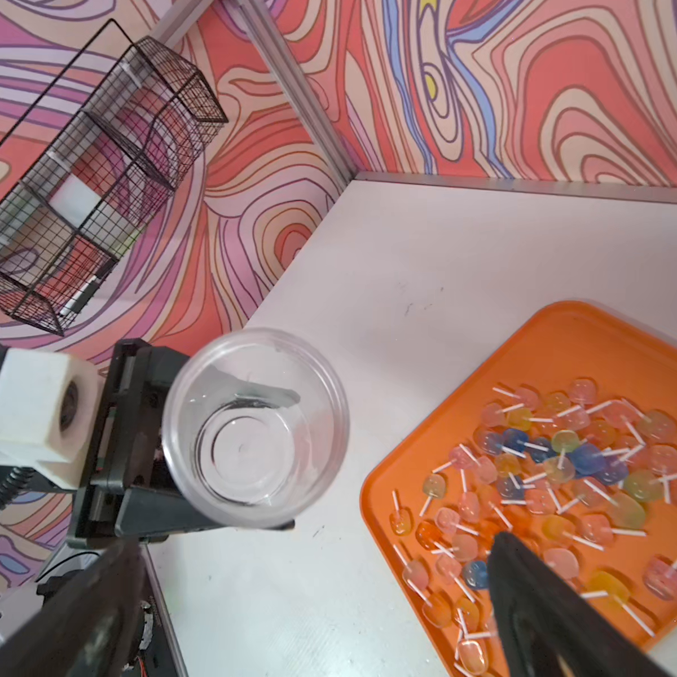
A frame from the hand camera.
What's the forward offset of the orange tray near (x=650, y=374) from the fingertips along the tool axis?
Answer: 222 mm
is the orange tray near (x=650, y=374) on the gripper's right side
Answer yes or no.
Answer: yes
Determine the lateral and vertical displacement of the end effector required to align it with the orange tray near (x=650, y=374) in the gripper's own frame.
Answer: right 288 mm; down 87 mm
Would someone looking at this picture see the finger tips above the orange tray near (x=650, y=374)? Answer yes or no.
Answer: no
